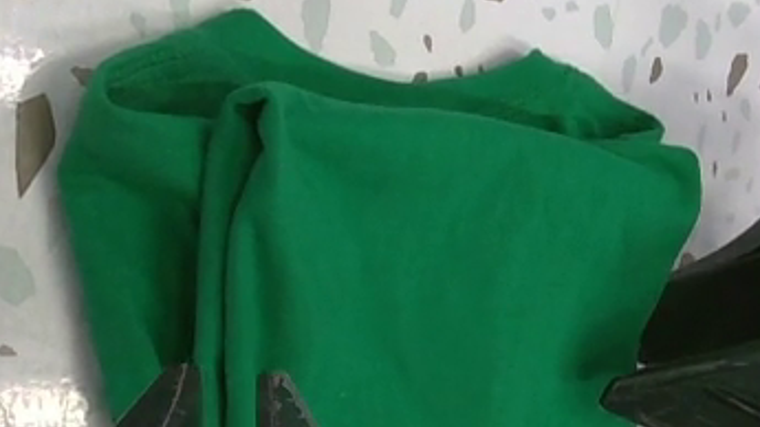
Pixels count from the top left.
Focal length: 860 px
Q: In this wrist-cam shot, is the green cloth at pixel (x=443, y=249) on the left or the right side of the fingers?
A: right
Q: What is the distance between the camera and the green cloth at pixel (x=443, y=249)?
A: around 279mm
